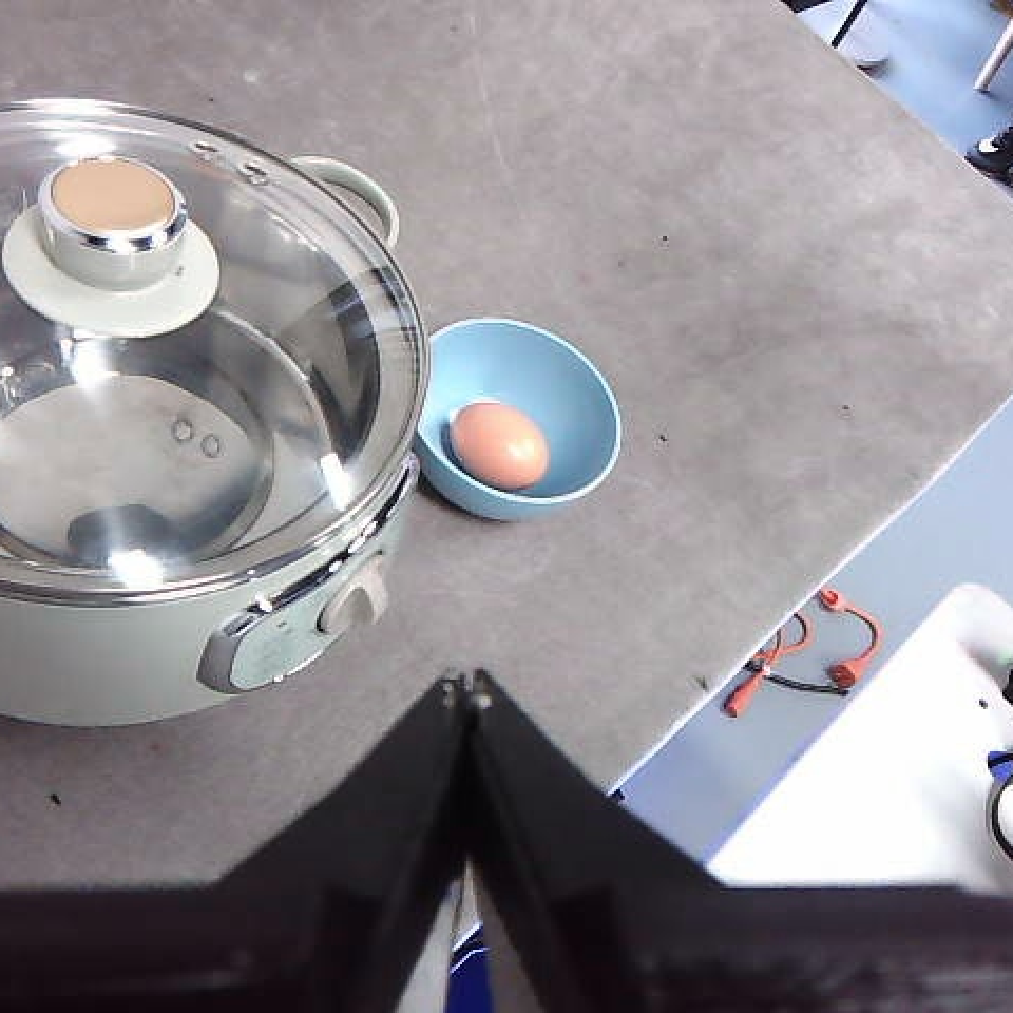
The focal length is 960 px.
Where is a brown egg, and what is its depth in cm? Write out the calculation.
Pixel: (497, 444)
Endpoints: (461, 407), (536, 482)
Size in pixels = √((536 − 461)² + (482 − 407)²) = 106 px
True size ≈ 5.8 cm
Depth = focal length × true size ÷ size in pixels = 960 × 5.8 ÷ 106 = 52.5 cm
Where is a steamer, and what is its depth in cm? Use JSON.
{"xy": [72, 613], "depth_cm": 31.1}
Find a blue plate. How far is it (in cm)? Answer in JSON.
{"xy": [587, 412], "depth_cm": 52.6}
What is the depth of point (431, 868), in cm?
9.9
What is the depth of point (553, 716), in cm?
47.4
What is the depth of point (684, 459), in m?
0.587
